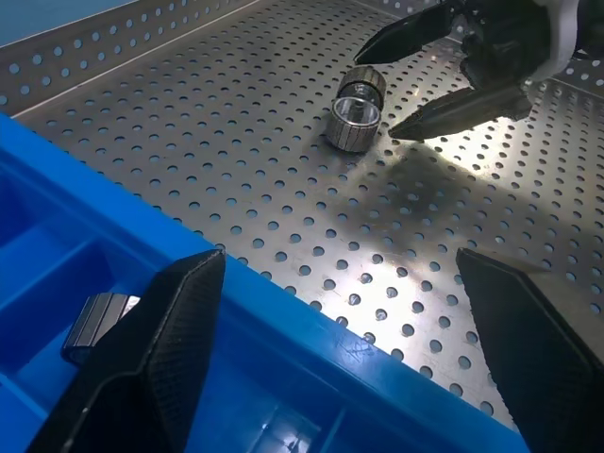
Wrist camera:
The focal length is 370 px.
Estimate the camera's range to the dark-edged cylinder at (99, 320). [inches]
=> 4.8
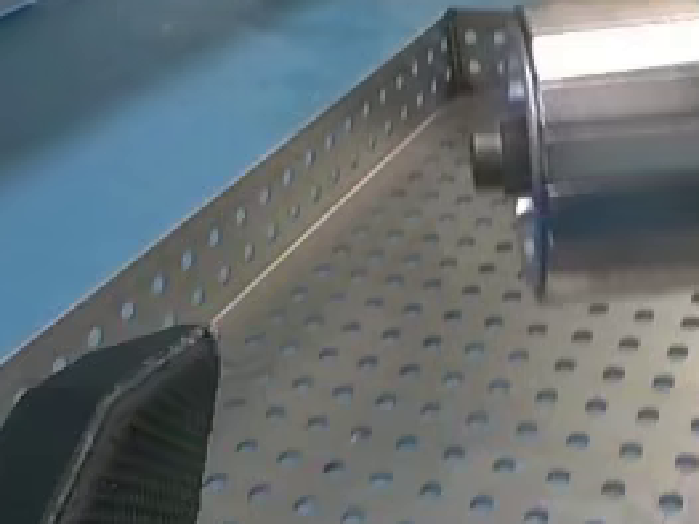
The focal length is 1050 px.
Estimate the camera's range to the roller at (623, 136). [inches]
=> 4.7
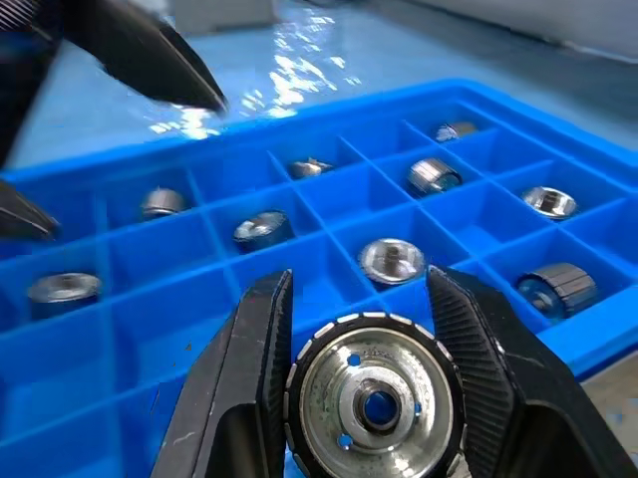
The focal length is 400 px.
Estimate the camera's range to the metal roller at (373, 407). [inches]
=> 3.2
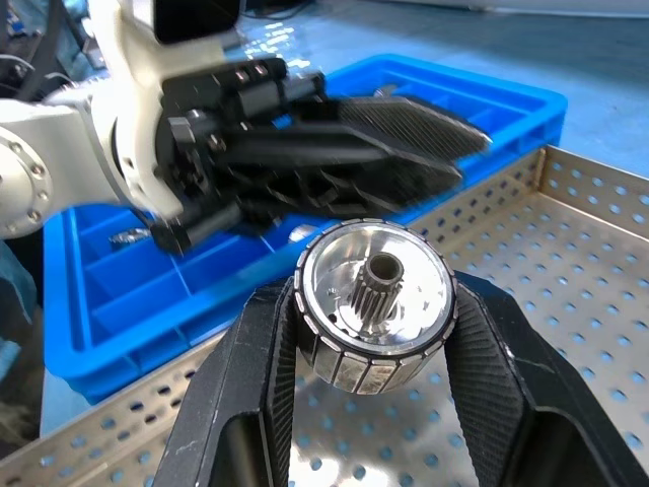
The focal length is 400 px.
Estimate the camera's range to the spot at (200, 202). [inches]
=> 5.1
